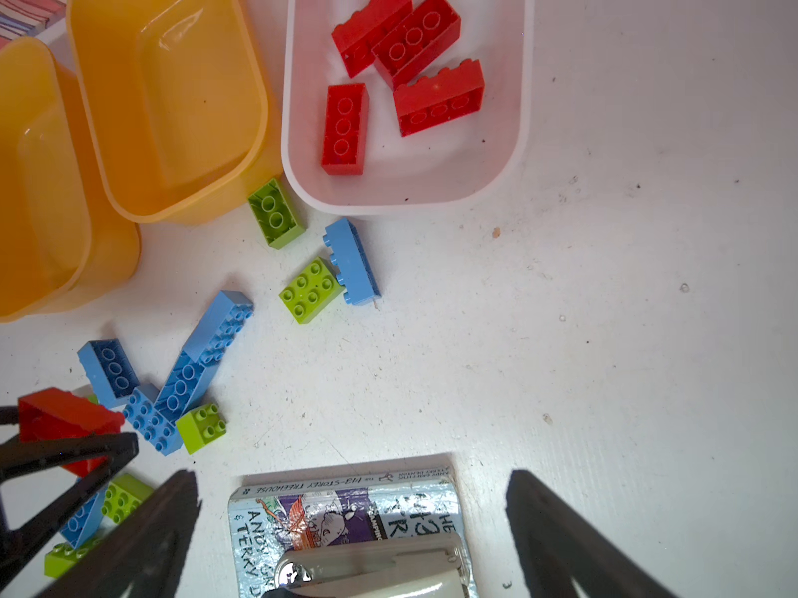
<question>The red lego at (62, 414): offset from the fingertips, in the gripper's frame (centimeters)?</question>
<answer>16.6 cm left, then 5.8 cm down, then 8.7 cm forward</answer>
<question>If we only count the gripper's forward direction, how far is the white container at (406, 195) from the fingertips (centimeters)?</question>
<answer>22.6 cm</answer>
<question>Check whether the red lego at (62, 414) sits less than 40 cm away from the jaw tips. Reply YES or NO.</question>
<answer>YES</answer>
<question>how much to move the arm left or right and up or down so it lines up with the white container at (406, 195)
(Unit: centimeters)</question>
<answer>5.2 cm right, then 3.3 cm up</answer>
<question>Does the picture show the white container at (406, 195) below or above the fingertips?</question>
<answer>above</answer>
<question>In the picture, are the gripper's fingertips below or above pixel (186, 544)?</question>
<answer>above</answer>
